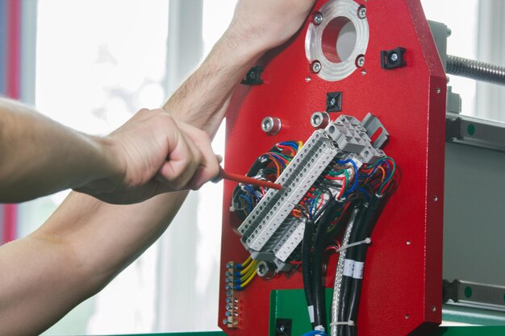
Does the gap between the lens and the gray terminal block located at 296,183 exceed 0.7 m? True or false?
true

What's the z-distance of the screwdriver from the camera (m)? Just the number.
1.12

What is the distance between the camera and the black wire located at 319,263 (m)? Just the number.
1.22

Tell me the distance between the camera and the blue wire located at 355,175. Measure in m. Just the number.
1.18

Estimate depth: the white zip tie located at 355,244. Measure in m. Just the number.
1.20

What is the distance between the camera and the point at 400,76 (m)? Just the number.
1.20

